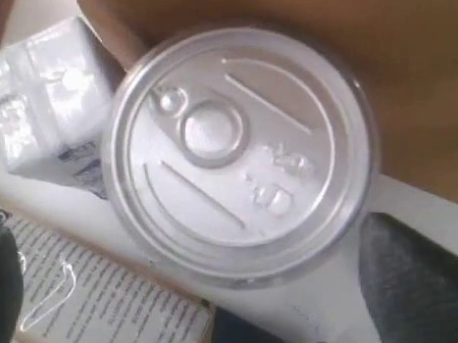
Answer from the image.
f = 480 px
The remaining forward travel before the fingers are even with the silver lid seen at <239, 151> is 17 millimetres.
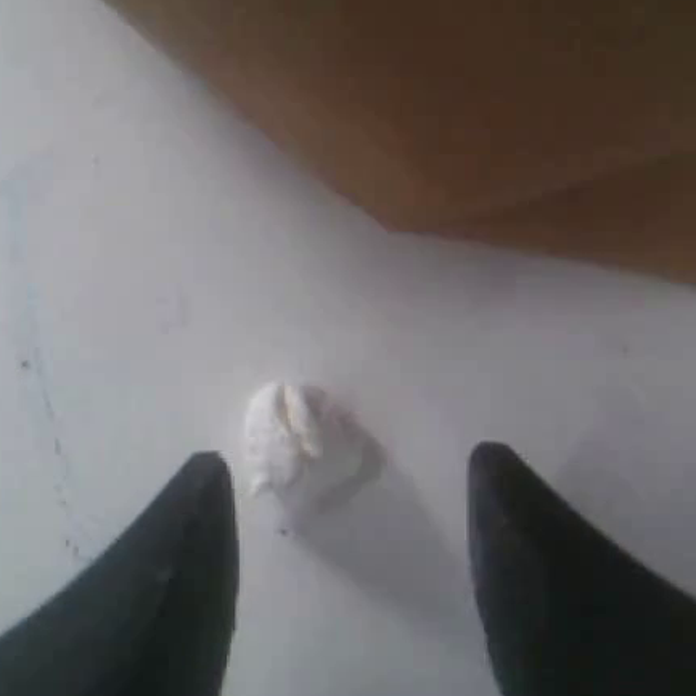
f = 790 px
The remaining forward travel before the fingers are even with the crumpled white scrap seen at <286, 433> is 28 millimetres.
